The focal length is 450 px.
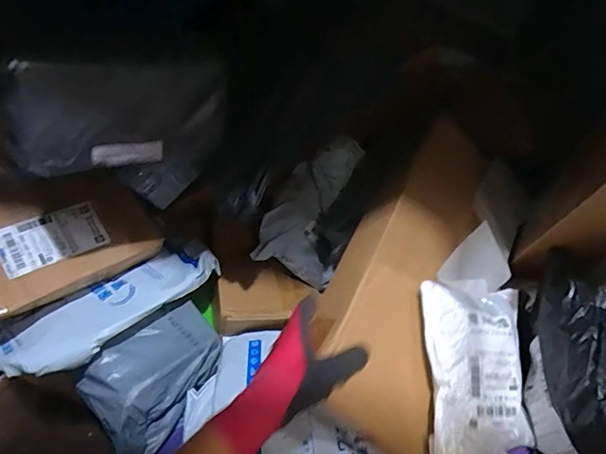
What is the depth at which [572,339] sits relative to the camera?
471mm

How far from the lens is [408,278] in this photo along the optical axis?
1.729 feet

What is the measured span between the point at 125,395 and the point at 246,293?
0.720ft

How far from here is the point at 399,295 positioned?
20.33 inches

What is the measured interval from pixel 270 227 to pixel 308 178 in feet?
0.327

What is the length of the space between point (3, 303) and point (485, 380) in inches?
23.05

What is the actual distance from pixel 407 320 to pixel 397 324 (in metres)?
0.014

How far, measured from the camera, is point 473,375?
0.500 m

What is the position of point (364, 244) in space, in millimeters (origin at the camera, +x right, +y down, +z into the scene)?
(74, 20, 539)

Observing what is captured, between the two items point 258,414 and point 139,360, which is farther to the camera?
point 139,360

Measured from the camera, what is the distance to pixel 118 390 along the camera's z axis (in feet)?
1.876

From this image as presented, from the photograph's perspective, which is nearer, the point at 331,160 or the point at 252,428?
the point at 252,428

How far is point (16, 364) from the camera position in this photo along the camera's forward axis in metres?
0.556

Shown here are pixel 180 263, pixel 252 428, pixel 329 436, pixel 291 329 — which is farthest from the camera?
pixel 180 263

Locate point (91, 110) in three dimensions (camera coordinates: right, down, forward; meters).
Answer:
(-0.223, -0.124, 0.474)

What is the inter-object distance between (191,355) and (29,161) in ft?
1.026

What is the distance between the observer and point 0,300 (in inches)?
22.40

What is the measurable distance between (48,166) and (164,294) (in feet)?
0.757

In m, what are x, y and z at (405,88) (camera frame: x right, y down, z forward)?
(0.168, -0.227, 0.727)

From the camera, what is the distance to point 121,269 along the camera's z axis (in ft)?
2.168

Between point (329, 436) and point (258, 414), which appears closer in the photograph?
point (258, 414)

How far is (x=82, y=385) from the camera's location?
59.8 cm

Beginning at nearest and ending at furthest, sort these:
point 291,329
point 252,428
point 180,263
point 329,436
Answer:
point 252,428, point 291,329, point 329,436, point 180,263
